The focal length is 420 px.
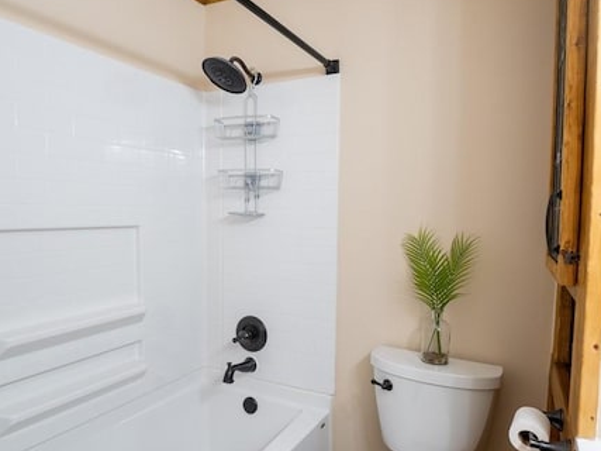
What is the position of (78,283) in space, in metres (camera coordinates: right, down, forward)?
(-0.85, 0.23, 1.59)

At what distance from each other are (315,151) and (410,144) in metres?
0.42

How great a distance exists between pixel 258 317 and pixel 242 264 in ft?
0.90

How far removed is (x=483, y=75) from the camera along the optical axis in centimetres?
163

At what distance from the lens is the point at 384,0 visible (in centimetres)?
179

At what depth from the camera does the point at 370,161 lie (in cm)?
182

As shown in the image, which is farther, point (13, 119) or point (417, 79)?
point (417, 79)

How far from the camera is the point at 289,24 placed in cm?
199

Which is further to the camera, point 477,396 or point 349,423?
point 349,423

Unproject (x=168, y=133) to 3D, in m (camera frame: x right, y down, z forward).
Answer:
(-0.62, -0.43, 1.96)

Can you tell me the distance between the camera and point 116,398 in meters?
1.71

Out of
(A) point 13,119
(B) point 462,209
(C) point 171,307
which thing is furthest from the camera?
(C) point 171,307

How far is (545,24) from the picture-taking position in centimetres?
155

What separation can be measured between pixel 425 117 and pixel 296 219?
2.32 feet

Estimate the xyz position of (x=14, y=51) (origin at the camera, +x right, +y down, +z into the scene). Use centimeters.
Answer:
(-93, -56, 136)

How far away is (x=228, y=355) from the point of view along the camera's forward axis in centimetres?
212

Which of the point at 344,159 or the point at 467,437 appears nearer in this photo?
the point at 467,437

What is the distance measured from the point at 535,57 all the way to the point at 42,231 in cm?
187

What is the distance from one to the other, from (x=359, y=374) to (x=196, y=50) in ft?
5.81

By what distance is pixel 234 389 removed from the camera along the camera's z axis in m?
2.06

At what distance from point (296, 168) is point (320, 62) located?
18.6 inches

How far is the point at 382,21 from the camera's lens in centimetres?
180

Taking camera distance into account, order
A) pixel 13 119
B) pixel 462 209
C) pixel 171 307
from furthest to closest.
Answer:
pixel 171 307 > pixel 462 209 > pixel 13 119
